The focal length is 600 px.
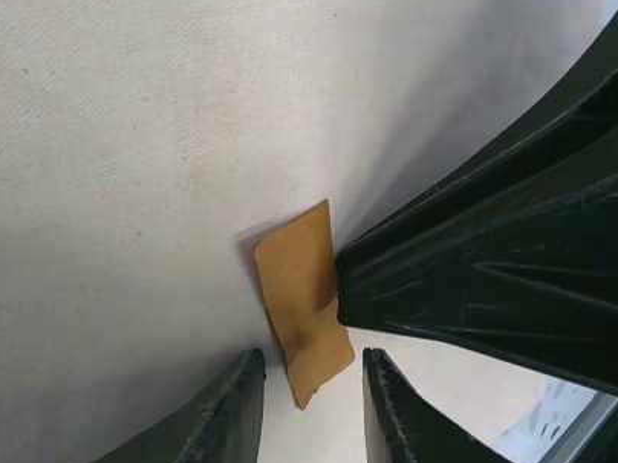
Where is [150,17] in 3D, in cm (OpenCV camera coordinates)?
(-2.7, -3.7, 10.6)

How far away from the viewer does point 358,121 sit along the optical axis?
15.0 centimetres

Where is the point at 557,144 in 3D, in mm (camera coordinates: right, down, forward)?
(59, -21, 140)

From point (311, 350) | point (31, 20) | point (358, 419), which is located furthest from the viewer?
point (358, 419)

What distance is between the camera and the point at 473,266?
0.452 feet

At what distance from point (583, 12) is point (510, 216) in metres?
0.132

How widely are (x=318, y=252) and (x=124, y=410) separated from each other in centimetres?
5.8

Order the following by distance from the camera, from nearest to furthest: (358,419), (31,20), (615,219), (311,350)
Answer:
1. (31,20)
2. (615,219)
3. (311,350)
4. (358,419)

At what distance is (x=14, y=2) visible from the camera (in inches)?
3.59

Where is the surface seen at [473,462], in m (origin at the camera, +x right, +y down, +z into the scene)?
(0.022, 0.031, 0.077)

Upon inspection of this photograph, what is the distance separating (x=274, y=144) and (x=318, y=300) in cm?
4.5

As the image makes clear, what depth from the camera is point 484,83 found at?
185 mm

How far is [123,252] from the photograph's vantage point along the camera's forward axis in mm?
115

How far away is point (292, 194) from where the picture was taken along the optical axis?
0.142 m

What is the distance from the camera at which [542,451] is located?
362 mm

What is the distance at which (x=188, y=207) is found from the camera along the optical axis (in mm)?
123

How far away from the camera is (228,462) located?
0.311 ft

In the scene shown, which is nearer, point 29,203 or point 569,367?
point 29,203

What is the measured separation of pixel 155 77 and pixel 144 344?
0.054m

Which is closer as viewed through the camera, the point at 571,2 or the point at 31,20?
the point at 31,20

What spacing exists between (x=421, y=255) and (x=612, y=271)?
4.6 cm

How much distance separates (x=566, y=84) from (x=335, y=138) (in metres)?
0.059

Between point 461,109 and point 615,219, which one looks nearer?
point 615,219
